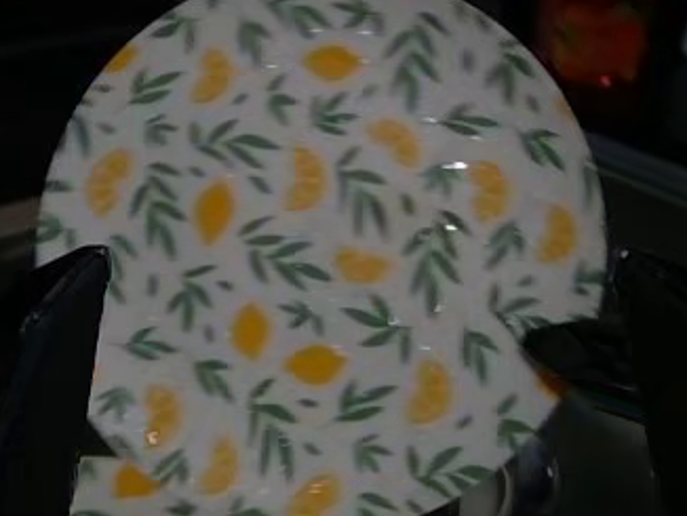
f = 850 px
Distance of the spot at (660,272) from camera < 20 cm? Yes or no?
Yes.
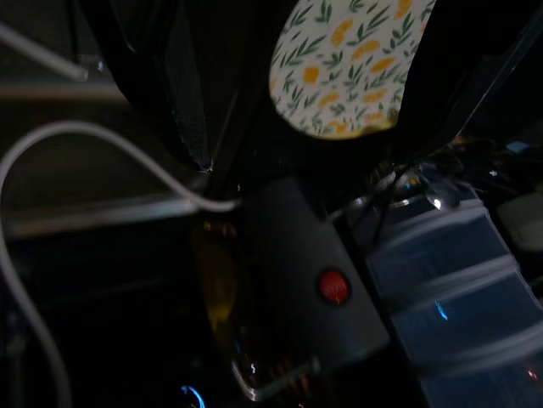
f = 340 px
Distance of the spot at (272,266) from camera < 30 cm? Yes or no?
No.
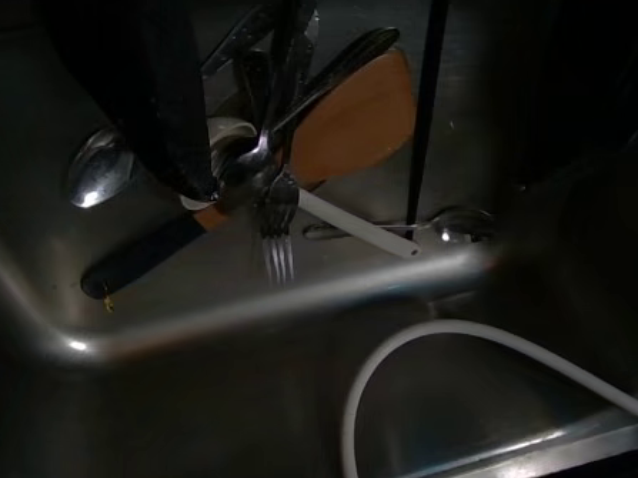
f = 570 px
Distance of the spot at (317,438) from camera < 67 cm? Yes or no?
Yes.
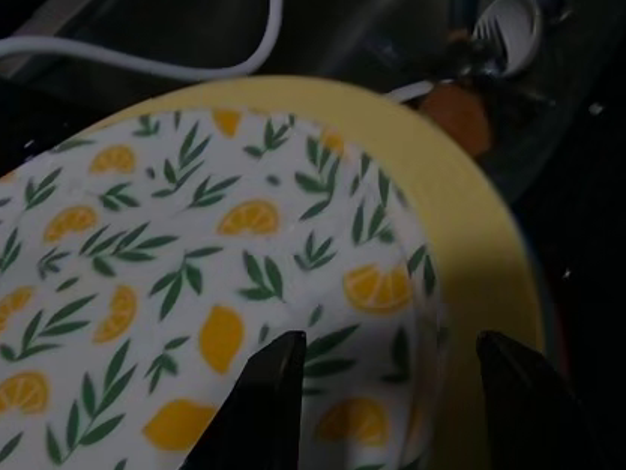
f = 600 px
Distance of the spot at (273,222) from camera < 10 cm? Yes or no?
No.
